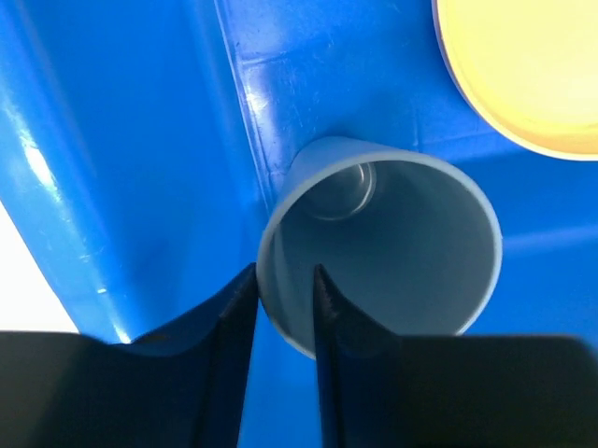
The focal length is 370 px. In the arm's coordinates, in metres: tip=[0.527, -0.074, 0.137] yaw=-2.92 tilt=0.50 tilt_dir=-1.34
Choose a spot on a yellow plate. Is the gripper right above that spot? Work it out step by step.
Yellow plate: pixel (521, 56)
Where the gripper would land: (284, 268)
Error right in the image ≈ 0.128 m
Error up in the image ≈ 0.085 m
Image right, in the arm's axes = (cos(yaw), sin(yaw)) = (cos(-2.92), sin(-2.92)) = (-0.976, -0.220)
Image up, in the arm's axes = (-sin(yaw), cos(yaw)) = (0.220, -0.976)
Move = error right × image right + error up × image up = 0.128 × (-0.976, -0.220) + 0.085 × (0.220, -0.976) = (-0.106, -0.111) m
Goal = tip + move = (0.527, -0.074) + (-0.106, -0.111) = (0.421, -0.185) m
Length of the move = √((-0.106)² + (-0.111)²) = 0.153 m
Lined up (within 0.02 m)? 0.153 ≥ 0.02, so no
